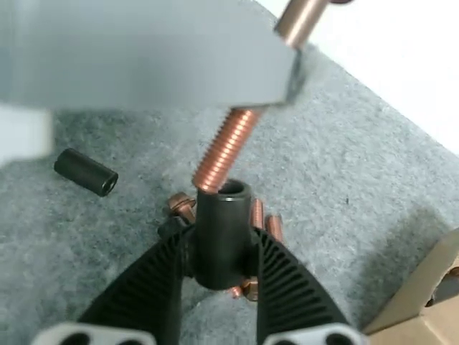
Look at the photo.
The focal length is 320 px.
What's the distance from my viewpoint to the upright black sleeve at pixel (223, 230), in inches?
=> 4.4 in.
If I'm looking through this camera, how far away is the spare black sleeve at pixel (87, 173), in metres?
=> 0.195 m.
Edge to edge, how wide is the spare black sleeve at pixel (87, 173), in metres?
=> 0.018 m.
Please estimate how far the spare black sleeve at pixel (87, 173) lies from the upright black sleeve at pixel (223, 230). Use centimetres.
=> 12.1 cm.
